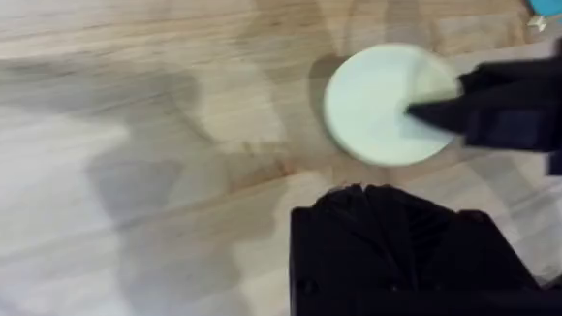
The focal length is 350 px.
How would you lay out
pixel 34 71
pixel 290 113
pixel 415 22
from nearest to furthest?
pixel 34 71 < pixel 290 113 < pixel 415 22

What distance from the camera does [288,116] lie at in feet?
1.135

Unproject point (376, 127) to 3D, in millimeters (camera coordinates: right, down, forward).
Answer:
(85, -27, 314)

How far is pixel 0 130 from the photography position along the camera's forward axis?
251 millimetres

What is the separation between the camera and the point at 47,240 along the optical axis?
26.8cm

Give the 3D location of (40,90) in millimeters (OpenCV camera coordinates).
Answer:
(-175, -49, 259)

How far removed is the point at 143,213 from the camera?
0.297 m

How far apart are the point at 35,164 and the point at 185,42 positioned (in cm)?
14.9

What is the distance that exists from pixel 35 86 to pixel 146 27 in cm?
9.3

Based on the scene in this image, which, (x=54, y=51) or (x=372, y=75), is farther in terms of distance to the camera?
(x=372, y=75)

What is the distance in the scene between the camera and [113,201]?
28.6 centimetres

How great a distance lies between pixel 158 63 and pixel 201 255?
17.1 cm

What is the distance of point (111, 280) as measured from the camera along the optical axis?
0.950 ft

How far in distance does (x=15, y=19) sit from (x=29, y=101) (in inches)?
2.20

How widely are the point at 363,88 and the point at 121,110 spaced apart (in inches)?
7.98

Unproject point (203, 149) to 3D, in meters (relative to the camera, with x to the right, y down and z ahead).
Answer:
(-0.068, -0.007, 0.314)

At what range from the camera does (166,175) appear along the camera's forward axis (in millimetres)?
302

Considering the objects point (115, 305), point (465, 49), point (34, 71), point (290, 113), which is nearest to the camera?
point (34, 71)

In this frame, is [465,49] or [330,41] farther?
[465,49]

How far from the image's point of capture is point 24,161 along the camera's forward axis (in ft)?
0.847

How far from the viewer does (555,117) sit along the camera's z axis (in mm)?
225

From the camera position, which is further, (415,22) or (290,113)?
(415,22)

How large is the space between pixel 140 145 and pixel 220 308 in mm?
169
